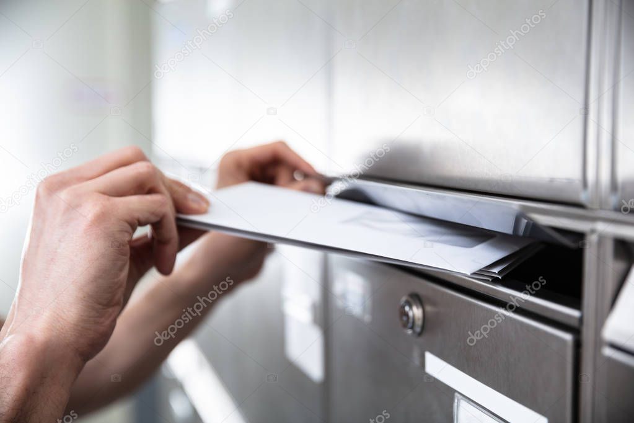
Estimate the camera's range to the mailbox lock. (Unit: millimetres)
Approximately 368 mm.

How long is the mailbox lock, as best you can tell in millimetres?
Approximately 22 mm.

